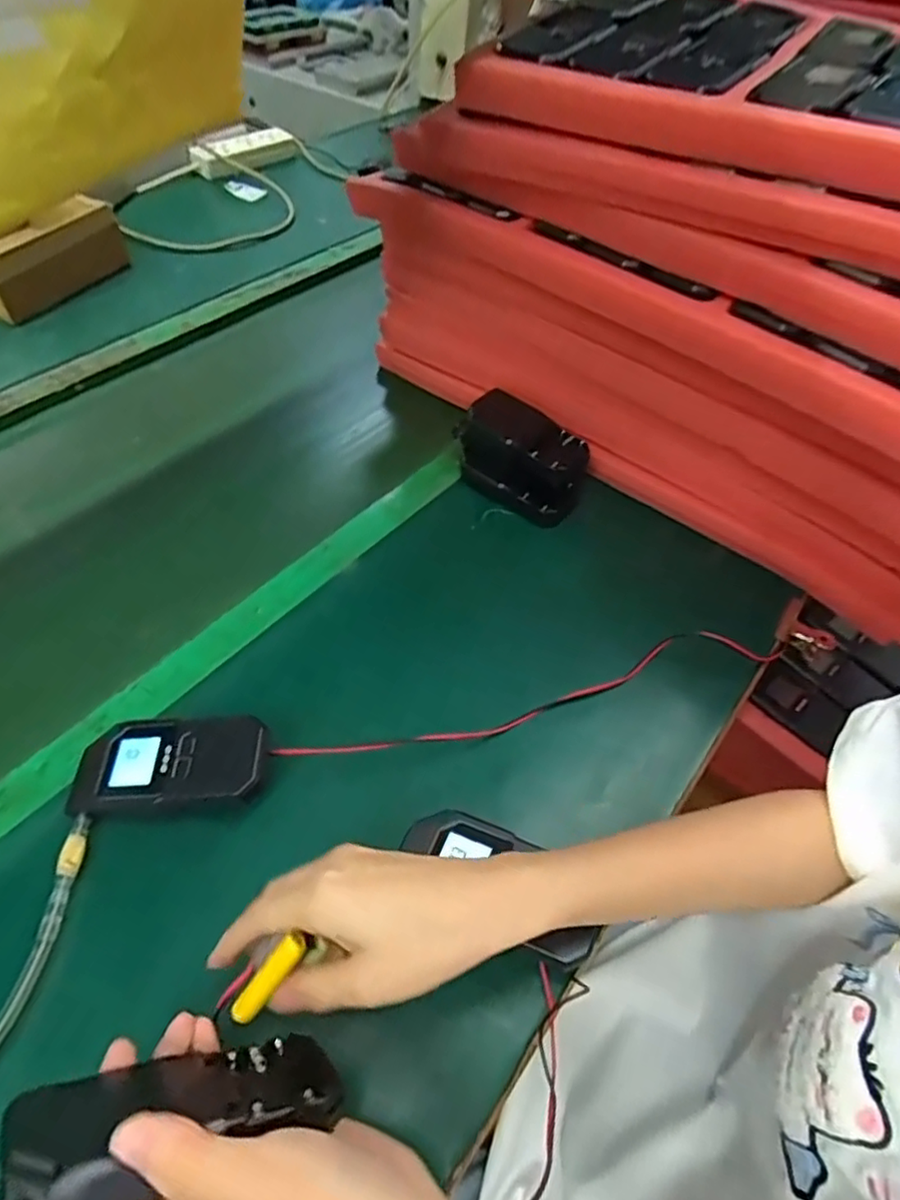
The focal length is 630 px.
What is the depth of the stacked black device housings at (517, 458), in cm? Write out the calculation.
Endpoints: (463, 424), (581, 493)
Physical size ≈ 12.7 cm
Size in pixels = √((581 − 463)² + (493 − 424)²) = 137 px
Depth = focal length × physical size ÷ size in pixels = 630 × 12.7 ÷ 137 = 58.4 cm
